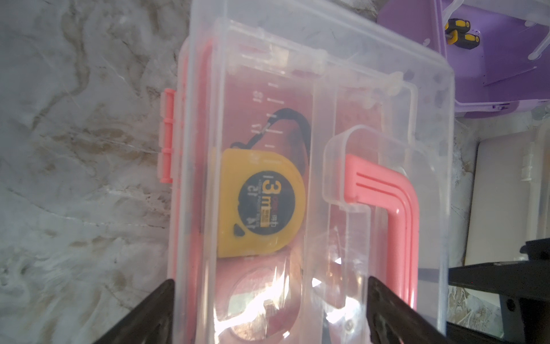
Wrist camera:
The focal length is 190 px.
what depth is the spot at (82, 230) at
approx. 14.8 cm

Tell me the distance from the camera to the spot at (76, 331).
approx. 14.6 cm

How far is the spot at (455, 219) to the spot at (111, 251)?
approx. 46.5 cm

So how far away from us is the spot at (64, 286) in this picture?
approx. 14.4 cm

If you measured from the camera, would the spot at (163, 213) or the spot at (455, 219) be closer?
the spot at (163, 213)

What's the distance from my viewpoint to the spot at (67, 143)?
approx. 14.4 cm

